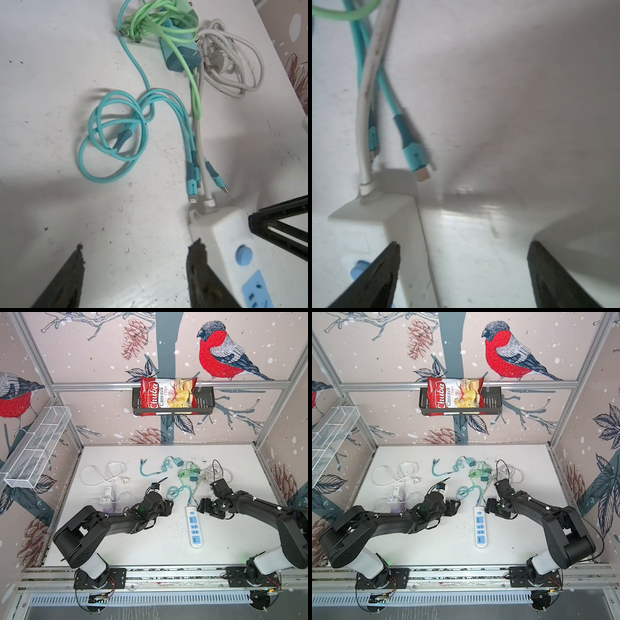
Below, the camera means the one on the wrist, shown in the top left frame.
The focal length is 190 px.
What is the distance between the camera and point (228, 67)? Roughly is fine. Approximately 35 centimetres.
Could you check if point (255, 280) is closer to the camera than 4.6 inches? No.
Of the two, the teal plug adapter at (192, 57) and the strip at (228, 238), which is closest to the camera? The strip, it seems.
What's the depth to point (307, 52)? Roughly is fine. That's 55 centimetres.
